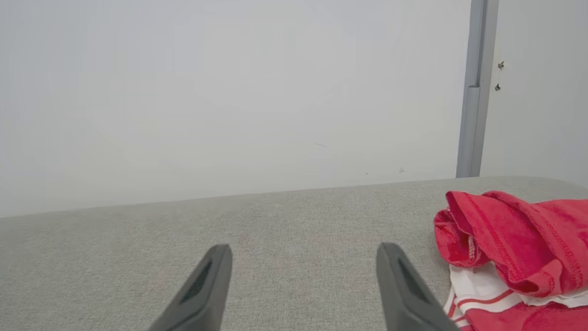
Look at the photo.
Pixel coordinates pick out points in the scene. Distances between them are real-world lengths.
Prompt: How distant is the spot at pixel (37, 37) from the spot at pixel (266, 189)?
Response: 18.7 inches

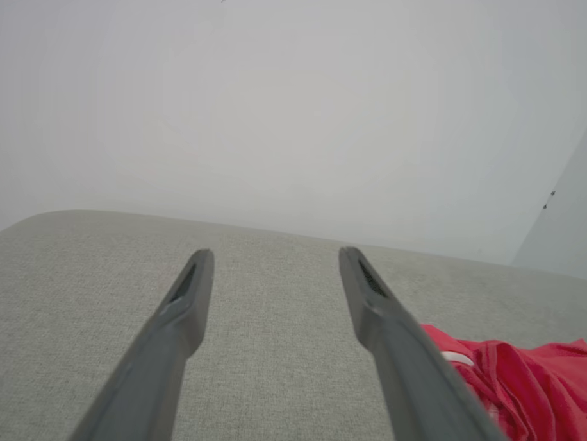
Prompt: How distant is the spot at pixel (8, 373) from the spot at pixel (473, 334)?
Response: 17.2 inches

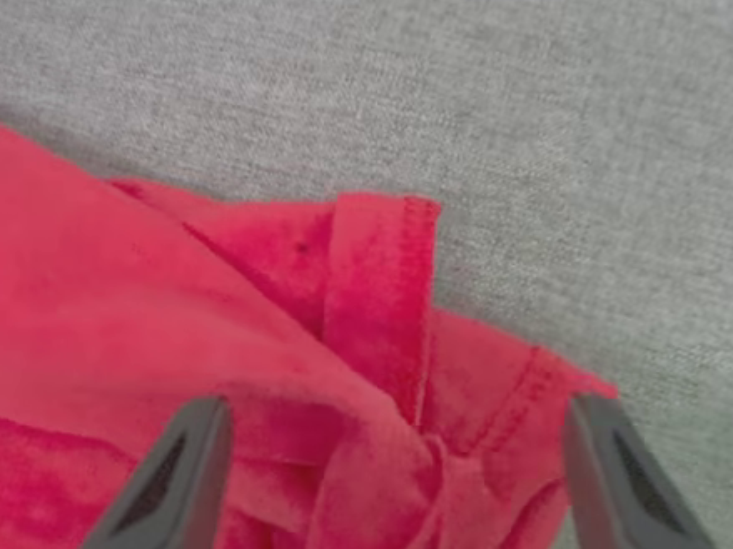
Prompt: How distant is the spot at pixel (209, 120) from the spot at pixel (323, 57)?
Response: 1.1 inches

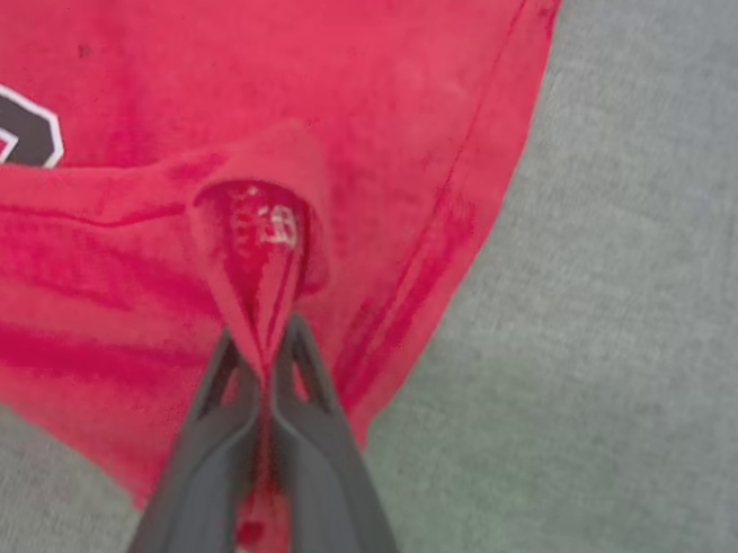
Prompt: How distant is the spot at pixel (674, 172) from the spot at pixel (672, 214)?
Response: 0.6 inches

